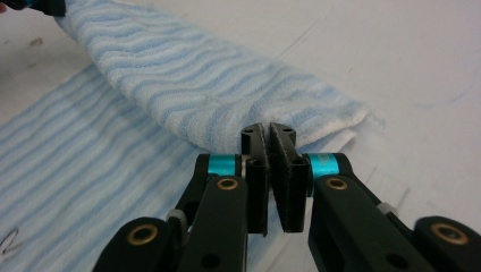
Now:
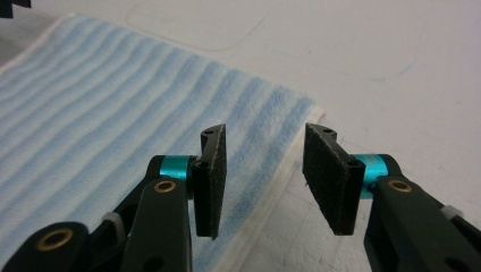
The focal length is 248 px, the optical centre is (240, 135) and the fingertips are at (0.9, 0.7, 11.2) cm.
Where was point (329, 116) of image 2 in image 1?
[362, 141]
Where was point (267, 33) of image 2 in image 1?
[307, 48]
